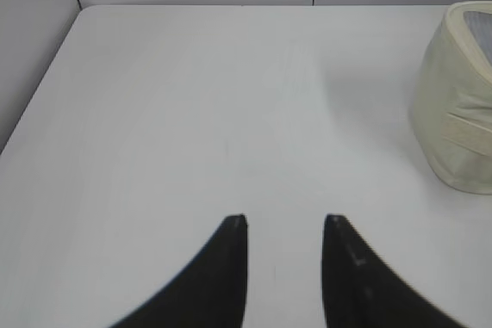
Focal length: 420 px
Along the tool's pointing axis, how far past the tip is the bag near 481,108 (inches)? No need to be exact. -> 9
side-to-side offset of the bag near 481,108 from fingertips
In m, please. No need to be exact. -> right 0.16
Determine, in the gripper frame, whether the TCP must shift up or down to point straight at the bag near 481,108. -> down
